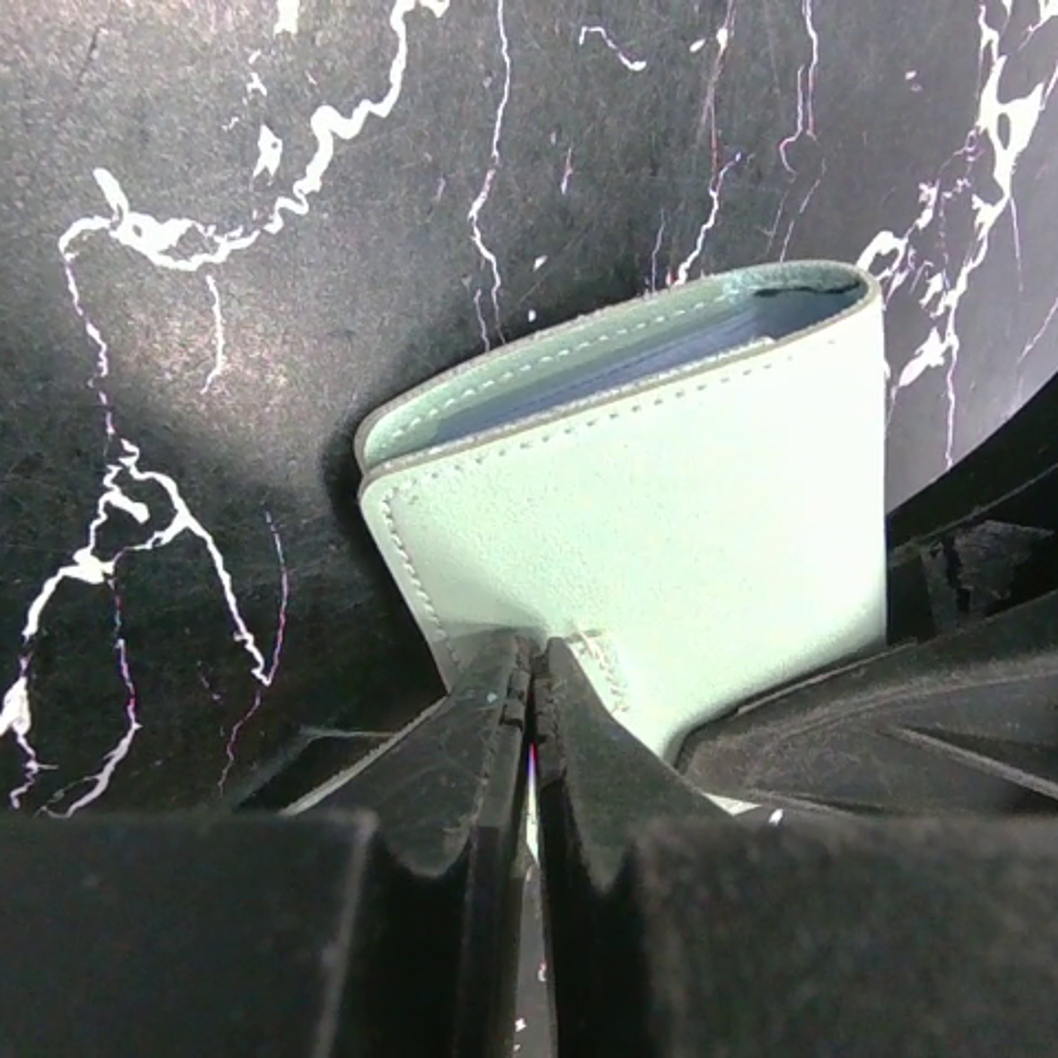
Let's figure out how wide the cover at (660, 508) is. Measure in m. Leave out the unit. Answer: 0.072
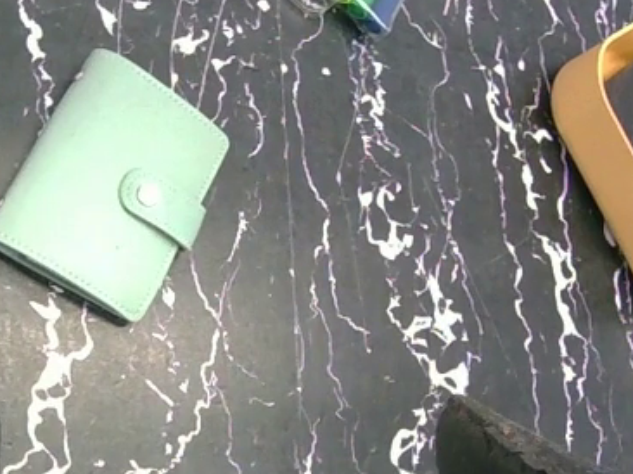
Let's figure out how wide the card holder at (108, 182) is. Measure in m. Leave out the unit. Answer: 0.082
